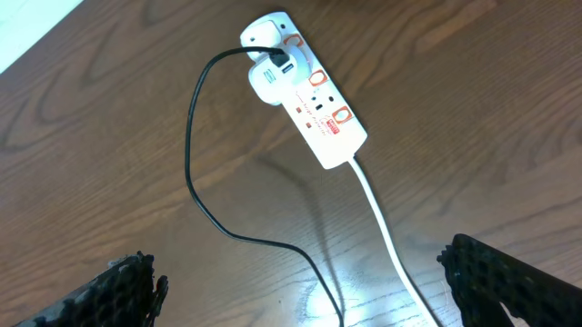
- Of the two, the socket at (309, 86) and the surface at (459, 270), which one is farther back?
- The socket at (309, 86)
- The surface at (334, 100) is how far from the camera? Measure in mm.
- 356 mm
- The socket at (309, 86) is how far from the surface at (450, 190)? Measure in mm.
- 210 mm
